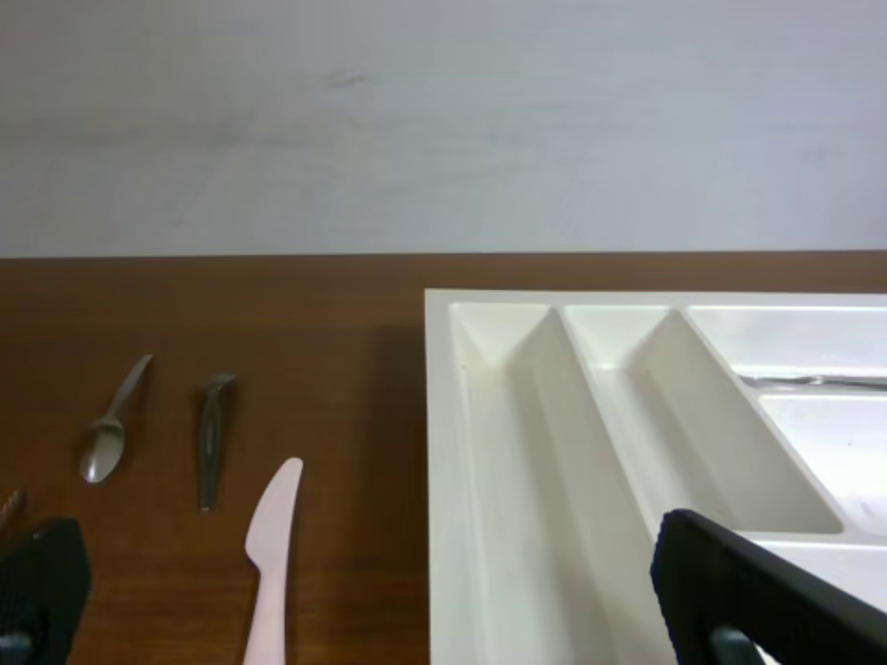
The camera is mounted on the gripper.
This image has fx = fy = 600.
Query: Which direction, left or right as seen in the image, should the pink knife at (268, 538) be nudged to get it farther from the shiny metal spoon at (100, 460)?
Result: right
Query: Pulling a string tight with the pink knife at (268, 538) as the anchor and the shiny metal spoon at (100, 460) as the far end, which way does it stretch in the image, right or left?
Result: left
